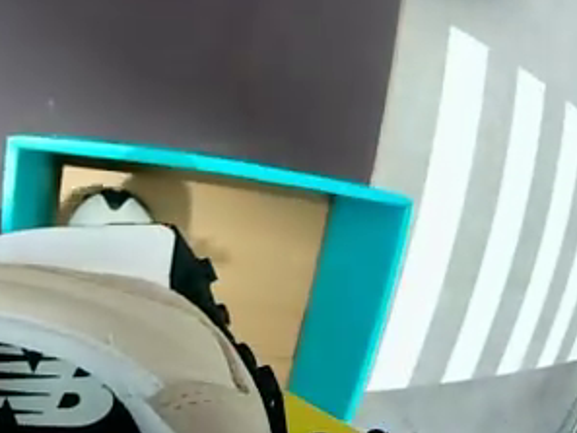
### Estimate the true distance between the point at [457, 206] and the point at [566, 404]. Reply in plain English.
That's roughly 2.31 meters.

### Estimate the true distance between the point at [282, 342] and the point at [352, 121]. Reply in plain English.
That's roughly 0.26 meters.

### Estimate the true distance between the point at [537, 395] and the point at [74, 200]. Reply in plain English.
That's roughly 2.84 meters.

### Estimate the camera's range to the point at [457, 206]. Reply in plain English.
It's about 1.52 meters away.

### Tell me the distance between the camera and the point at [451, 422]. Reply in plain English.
Somewhere near 1.84 meters.

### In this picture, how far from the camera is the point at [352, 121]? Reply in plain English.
It's 0.44 meters away.

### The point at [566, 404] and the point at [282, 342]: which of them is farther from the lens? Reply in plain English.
That's the point at [566, 404].

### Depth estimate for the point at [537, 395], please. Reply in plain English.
I'd say 2.15 meters.

